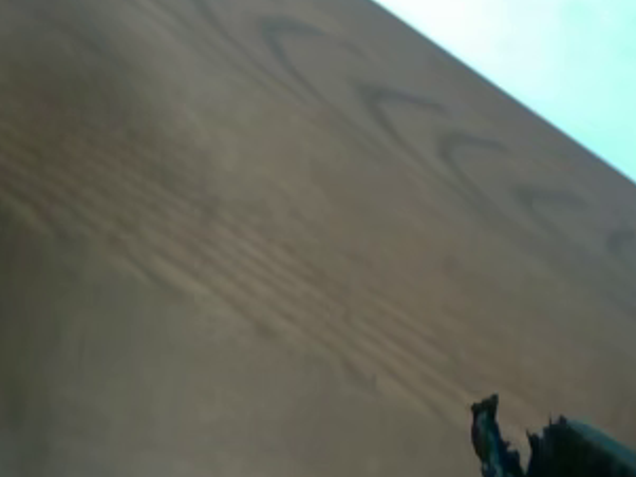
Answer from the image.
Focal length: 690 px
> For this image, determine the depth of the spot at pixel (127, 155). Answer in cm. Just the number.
47.8
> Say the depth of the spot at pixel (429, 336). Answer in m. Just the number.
0.603
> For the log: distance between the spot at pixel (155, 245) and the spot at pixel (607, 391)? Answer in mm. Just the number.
477
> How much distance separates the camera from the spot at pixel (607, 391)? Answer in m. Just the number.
0.716
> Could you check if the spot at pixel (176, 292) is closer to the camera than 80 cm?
Yes
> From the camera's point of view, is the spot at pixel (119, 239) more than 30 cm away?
Yes
